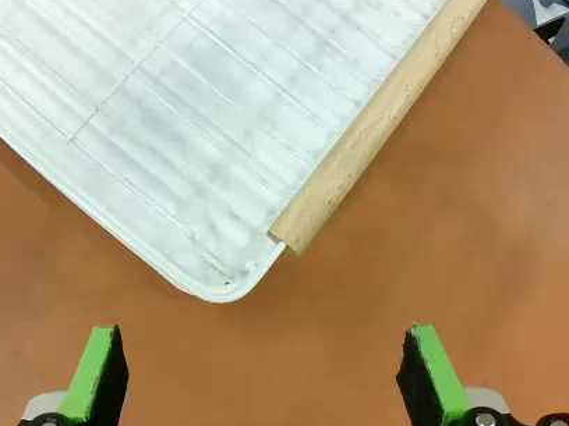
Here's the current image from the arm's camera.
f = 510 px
Question: Is it more than 0.1 m from the camera to the spot at pixel x=163, y=261? Write 1 for yes and 0 for no.
Answer: 1

Question: Is it more than 0.2 m from the camera to the spot at pixel x=398, y=338? Write 1 for yes and 0 for no.
Answer: 1

Question: Is it more than 0.061 m from the camera to the spot at pixel x=441, y=371? Write 1 for yes and 0 for no.
Answer: 1

Question: Is it more than 0.2 m from the camera to the spot at pixel x=366, y=326? Write 1 for yes and 0 for no.
Answer: 1

Question: Is it more than 0.2 m from the camera to the spot at pixel x=444, y=291? Write 1 for yes and 0 for no.
Answer: 1

Question: Is it more than 0.4 m from the camera to the spot at pixel x=205, y=369? Write 1 for yes and 0 for no.
Answer: 0

Question: In this picture, how far from the camera is the spot at pixel x=25, y=77?
Answer: 0.275 m

